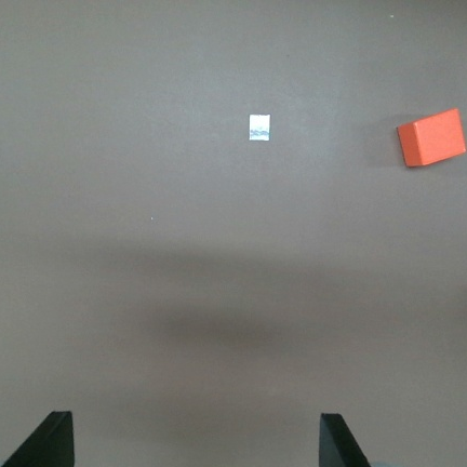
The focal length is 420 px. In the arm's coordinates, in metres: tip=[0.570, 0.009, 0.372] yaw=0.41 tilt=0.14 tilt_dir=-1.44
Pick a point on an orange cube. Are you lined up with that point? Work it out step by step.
Orange cube: at (431, 136)
Spot straight below the gripper: (227, 245)
Gap right in the picture ~ 0.226 m
Gap up in the picture ~ 0.126 m
Picture right, in the arm's axes = (cos(yaw), sin(yaw)) = (cos(0.41), sin(0.41)) = (0.917, 0.399)
Picture up, in the arm's axes = (-sin(yaw), cos(yaw)) = (-0.399, 0.917)
Move = gap right * picture right + gap up * picture up = 0.226 * (0.917, 0.399) + 0.126 * (-0.399, 0.917) = (0.157, 0.206) m
New position = tip + move = (0.570, 0.009) + (0.157, 0.206) = (0.727, 0.215) m
Length of the move = sqrt(0.157**2 + 0.206**2) = 0.259 m
Lined up (within 0.02 m)? 0.259 >= 0.02, so no
